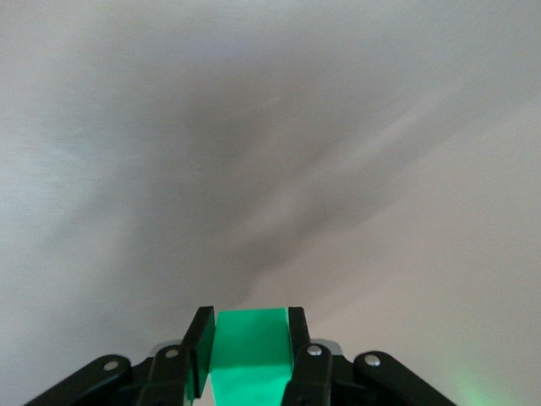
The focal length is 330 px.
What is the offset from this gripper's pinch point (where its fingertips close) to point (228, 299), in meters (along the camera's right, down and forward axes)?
(-0.024, 0.017, 0.099)

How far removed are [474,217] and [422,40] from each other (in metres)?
0.138

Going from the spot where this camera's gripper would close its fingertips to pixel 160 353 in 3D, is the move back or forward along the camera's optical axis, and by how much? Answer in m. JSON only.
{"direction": "back", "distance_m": 0.048}

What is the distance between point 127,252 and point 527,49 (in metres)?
0.279

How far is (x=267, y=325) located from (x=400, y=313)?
179 mm

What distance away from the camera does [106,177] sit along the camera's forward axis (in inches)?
7.87

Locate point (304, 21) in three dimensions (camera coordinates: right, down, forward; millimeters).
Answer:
(16, -94, 166)

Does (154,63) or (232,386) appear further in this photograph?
(154,63)

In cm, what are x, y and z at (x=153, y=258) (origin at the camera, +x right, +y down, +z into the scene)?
(-8.6, 3.9, 23.5)

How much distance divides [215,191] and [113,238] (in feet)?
0.261

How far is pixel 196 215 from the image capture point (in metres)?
0.220

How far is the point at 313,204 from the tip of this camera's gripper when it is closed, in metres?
0.093

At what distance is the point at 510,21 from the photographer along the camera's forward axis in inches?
6.89

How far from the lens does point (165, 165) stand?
0.200 metres

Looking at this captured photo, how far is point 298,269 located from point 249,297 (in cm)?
4.7

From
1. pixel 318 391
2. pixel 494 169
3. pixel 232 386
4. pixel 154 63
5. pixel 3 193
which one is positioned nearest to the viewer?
pixel 318 391

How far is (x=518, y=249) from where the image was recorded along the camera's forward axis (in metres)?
0.262

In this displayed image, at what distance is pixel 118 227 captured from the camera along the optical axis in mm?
219

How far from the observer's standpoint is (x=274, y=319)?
0.529 feet

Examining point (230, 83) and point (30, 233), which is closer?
point (230, 83)

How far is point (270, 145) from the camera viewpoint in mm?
199

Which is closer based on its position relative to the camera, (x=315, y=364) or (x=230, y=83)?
(x=315, y=364)

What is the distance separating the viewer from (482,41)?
0.587 ft

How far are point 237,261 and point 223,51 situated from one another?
0.143 m

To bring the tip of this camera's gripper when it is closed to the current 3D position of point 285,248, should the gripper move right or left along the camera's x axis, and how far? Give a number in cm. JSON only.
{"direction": "right", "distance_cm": 2.0}

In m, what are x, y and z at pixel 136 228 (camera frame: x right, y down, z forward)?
(-0.092, 0.017, 0.221)

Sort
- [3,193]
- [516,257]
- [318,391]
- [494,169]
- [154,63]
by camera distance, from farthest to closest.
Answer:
[516,257] > [494,169] > [3,193] > [154,63] > [318,391]
